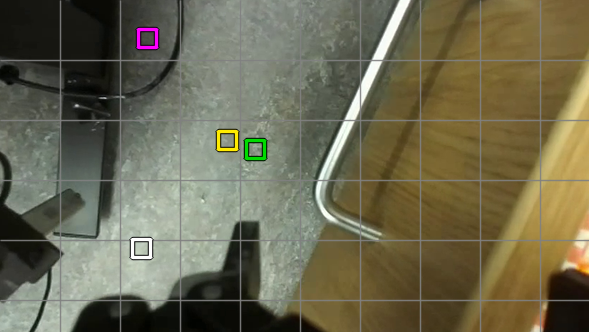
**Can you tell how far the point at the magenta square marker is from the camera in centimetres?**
About 91.1 centimetres

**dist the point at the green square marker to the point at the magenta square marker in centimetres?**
About 26.9 centimetres

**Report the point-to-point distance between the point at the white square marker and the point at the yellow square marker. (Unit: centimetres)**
About 25.1 centimetres

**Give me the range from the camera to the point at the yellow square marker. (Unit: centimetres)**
About 95.3 centimetres

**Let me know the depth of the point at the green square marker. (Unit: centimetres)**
About 96.2 centimetres

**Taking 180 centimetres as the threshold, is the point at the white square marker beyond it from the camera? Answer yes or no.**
No

